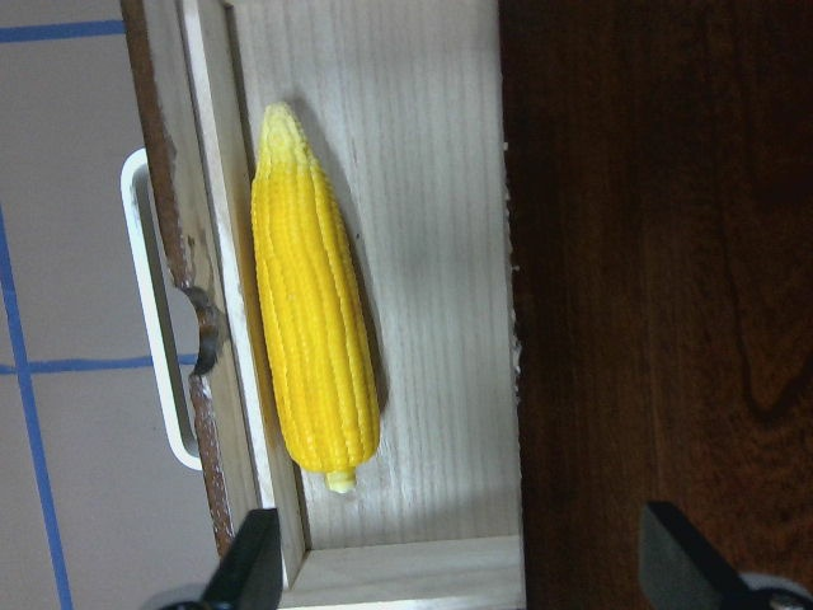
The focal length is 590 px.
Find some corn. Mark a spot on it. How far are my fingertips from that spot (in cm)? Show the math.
Where the fingertips would meet: at (455, 518), depth ≈ 16.0 cm
Corn: at (318, 346), depth ≈ 28.0 cm
Forward = object depth − fingertip depth = 28.0 − 16.0 = 12.0 cm
Right of the fingertips ≈ -5.6 cm
Down from the fingertips ≈ -3.9 cm
Distance = √(forward² + right² + down²) = √(12.0² + (-5.6)² + (-3.9)²) = 13.8 cm
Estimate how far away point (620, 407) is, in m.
0.23
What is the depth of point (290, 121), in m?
0.28
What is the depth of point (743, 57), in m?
0.21
